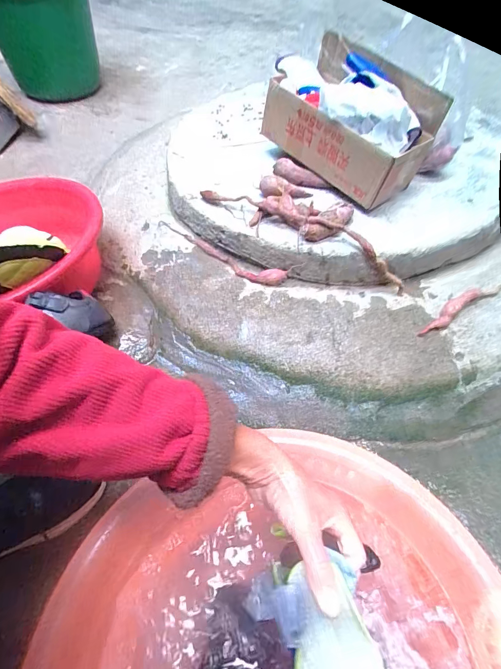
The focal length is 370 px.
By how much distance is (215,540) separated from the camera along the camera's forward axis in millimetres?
457

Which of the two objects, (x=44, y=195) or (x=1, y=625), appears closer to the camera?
(x=1, y=625)

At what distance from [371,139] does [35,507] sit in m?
0.718

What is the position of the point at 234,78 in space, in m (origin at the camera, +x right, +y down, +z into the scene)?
(-0.061, -0.997, 1.443)

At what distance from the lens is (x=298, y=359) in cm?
61.4

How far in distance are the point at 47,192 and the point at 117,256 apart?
0.171 meters

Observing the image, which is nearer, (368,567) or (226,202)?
(368,567)

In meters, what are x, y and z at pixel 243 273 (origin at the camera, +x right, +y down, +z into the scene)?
(-0.013, -0.110, 0.666)

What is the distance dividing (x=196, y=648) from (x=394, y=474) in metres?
0.282

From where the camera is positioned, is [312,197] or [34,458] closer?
[34,458]

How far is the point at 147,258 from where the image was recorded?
2.391 ft

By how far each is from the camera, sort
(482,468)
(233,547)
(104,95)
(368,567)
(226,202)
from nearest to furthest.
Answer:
(368,567)
(233,547)
(482,468)
(226,202)
(104,95)

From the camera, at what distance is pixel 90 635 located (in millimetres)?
375

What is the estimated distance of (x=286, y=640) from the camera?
0.998 ft

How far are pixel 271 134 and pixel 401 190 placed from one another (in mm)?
266

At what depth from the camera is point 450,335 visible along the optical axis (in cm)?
62.6

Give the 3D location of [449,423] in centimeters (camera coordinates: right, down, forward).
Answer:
(32.4, 14.4, 60.0)

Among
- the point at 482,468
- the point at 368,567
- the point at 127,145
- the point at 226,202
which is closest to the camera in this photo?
the point at 368,567

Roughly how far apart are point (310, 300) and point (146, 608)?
0.479m

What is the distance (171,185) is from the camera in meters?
0.746

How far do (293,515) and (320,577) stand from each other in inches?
1.89

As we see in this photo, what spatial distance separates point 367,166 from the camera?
23.62 inches

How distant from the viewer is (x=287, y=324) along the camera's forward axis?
2.058ft
